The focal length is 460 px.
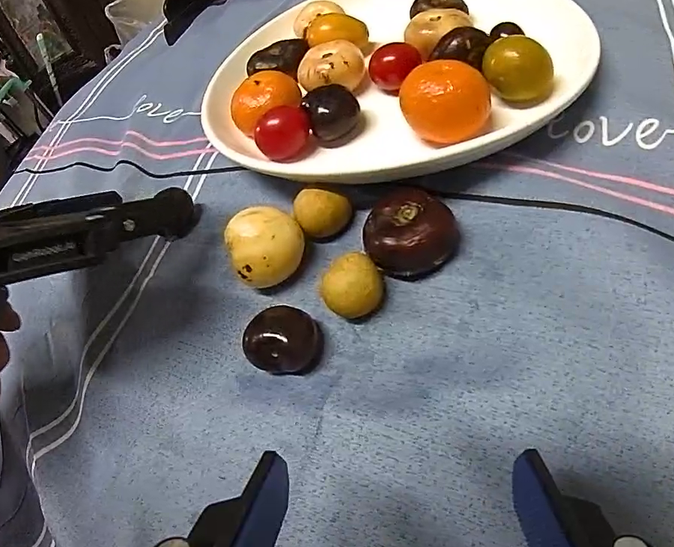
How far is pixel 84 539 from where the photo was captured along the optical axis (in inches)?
7.15

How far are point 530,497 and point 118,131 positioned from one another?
0.454 metres

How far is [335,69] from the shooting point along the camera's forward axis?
0.264 m

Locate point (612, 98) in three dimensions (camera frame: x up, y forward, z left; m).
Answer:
(0.107, 0.216, -0.150)

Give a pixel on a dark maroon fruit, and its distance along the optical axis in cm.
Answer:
(410, 232), 19.1 cm

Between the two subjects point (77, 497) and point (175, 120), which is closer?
point (77, 497)

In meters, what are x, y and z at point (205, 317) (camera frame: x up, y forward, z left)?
(-0.021, 0.235, 0.069)

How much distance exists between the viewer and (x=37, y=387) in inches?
10.01

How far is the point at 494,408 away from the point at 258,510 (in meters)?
0.098

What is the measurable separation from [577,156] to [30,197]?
0.512m

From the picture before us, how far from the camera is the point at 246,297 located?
233 mm

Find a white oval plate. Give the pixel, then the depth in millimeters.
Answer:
(567, 102), 190 millimeters

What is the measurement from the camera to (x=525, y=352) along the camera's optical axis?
16.0 centimetres

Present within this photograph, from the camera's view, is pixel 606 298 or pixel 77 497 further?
pixel 77 497

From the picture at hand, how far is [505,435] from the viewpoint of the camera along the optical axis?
0.146 meters

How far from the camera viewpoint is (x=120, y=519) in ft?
0.596

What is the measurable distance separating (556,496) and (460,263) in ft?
0.410

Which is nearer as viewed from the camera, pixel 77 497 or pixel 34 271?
pixel 34 271

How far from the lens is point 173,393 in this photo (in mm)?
213

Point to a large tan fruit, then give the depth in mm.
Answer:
(264, 246), 208 mm

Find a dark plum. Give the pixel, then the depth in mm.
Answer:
[283,339], 186 mm
